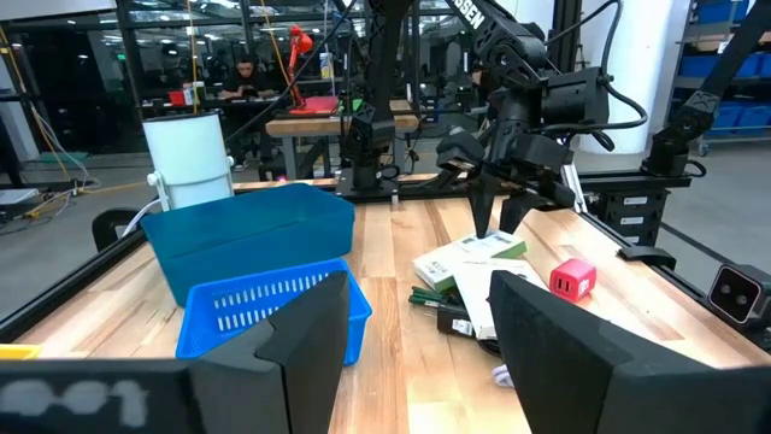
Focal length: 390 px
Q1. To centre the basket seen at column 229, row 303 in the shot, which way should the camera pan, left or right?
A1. left

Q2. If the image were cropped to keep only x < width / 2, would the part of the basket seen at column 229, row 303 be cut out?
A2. no

